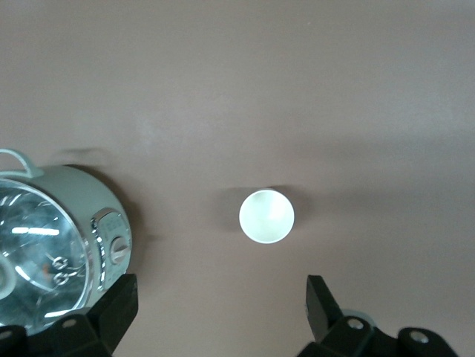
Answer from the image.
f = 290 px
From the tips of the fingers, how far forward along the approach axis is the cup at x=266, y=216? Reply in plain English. The forward distance from the fingertips along the gripper's pointing direction to the cup at x=266, y=216 is 25.2 centimetres.
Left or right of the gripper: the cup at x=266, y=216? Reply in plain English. The lateral correction needed for the cup at x=266, y=216 is to the right.
